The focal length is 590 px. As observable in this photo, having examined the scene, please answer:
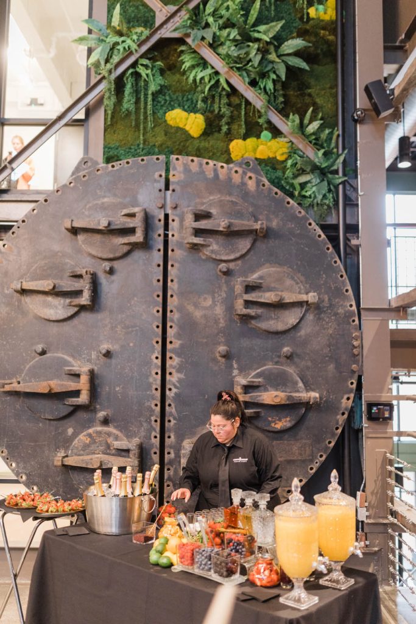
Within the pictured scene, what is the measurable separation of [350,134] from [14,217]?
9.58 ft

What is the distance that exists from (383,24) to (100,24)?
2399 millimetres

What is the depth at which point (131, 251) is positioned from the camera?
14.7 ft

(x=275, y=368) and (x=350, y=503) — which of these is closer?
(x=350, y=503)

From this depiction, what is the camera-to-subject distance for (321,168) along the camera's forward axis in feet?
15.3

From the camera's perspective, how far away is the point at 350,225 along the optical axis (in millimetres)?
4805

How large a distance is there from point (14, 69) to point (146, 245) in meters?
2.27

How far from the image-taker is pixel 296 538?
2.13m

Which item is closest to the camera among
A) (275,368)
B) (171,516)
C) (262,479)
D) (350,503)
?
(350,503)

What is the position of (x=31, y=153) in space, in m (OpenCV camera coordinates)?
(-1.48, -1.33, 4.95)

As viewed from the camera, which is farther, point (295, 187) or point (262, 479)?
point (295, 187)

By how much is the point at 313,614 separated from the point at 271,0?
15.3 ft

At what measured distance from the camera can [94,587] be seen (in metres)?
2.67

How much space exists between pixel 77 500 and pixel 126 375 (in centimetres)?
108

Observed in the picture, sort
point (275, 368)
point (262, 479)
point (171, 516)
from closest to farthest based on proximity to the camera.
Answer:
point (171, 516) → point (262, 479) → point (275, 368)

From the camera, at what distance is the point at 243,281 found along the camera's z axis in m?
4.34

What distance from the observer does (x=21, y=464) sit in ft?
14.3

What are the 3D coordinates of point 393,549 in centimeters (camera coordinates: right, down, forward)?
(137, 176, 438)

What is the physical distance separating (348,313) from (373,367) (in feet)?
1.56

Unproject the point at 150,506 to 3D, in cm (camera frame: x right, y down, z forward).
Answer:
(-31, 105, 319)

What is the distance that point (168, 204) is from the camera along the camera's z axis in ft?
14.7

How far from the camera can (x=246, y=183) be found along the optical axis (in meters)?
4.45
